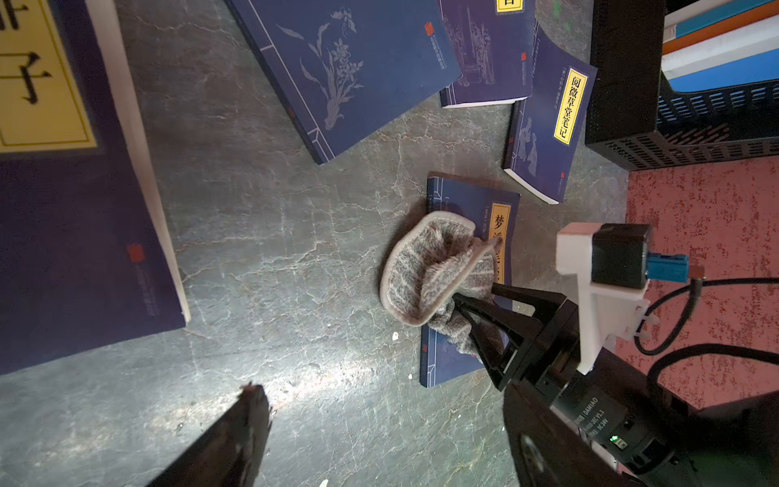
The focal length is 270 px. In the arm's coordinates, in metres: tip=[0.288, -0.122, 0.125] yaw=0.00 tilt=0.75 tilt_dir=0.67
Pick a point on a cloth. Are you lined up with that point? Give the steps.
Cloth: pixel (439, 262)
Spot straight below the gripper: (287, 316)
Gap right in the picture ≈ 0.132 m
Gap up in the picture ≈ 0.027 m
Picture right, in the arm's axes = (cos(yaw), sin(yaw)) = (cos(0.00), sin(0.00)) = (1.000, 0.000)
Picture up, in the arm's axes = (-sin(yaw), cos(yaw)) = (0.000, 1.000)
Move = gap right × picture right + gap up × picture up = 0.132 × (1.000, 0.000) + 0.027 × (0.000, 1.000) = (0.132, 0.027) m
Goal = tip + move = (0.288, -0.122) + (0.132, 0.027) = (0.420, -0.095) m
Distance to move = √(0.132² + 0.027²) = 0.135 m
Lined up (within 0.02 m)? 0.135 ≥ 0.02, so no
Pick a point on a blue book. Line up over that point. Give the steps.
Blue book: pixel (355, 59)
Spot straight below the gripper: (287, 316)
Gap right in the picture ≈ 0.043 m
Gap up in the picture ≈ 0.167 m
Picture right, in the arm's axes = (cos(yaw), sin(yaw)) = (cos(0.00), sin(0.00)) = (1.000, 0.000)
Picture up, in the arm's axes = (-sin(yaw), cos(yaw)) = (0.000, 1.000)
Move = gap right × picture right + gap up × picture up = 0.043 × (1.000, 0.000) + 0.167 × (0.000, 1.000) = (0.043, 0.167) m
Goal = tip + move = (0.288, -0.122) + (0.043, 0.167) = (0.331, 0.045) m
Distance to move = √(0.043² + 0.167²) = 0.172 m
Lined up already (within 0.02 m)? 0.172 ≥ 0.02, so no
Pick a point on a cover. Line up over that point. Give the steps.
Cover: pixel (87, 289)
Spot straight below the gripper: (287, 316)
Gap right in the picture ≈ -0.088 m
Gap up in the picture ≈ 0.032 m
Picture right, in the arm's axes = (cos(yaw), sin(yaw)) = (cos(0.00), sin(0.00)) = (1.000, 0.000)
Picture up, in the arm's axes = (-sin(yaw), cos(yaw)) = (0.000, 1.000)
Move = gap right × picture right + gap up × picture up = -0.088 × (1.000, 0.000) + 0.032 × (0.000, 1.000) = (-0.088, 0.032) m
Goal = tip + move = (0.288, -0.122) + (-0.088, 0.032) = (0.200, -0.090) m
Distance to move = √((-0.088)² + 0.032²) = 0.094 m
Lined up already (within 0.02 m)? 0.094 ≥ 0.02, so no
